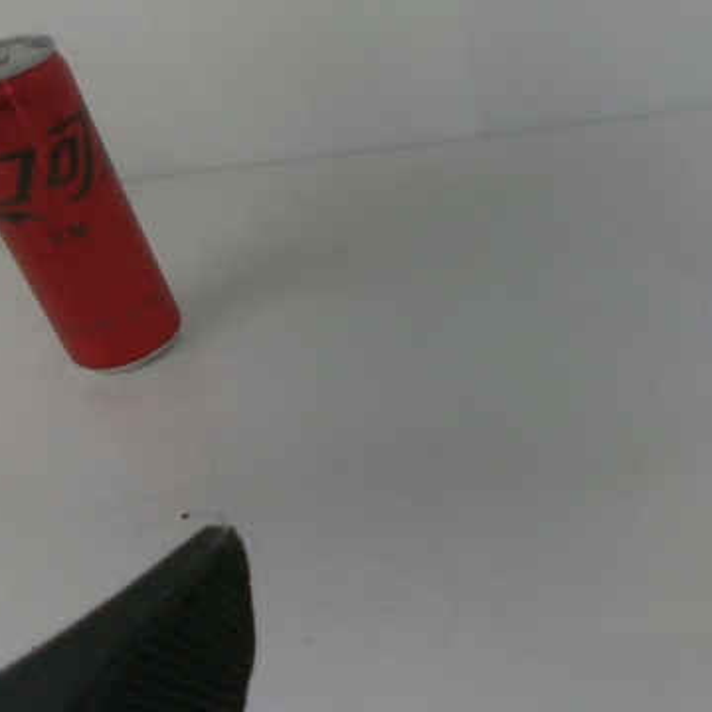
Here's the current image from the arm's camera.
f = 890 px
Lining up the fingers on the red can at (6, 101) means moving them 19.1 cm left and 4.2 cm up.
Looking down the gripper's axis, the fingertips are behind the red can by 26.3 cm.
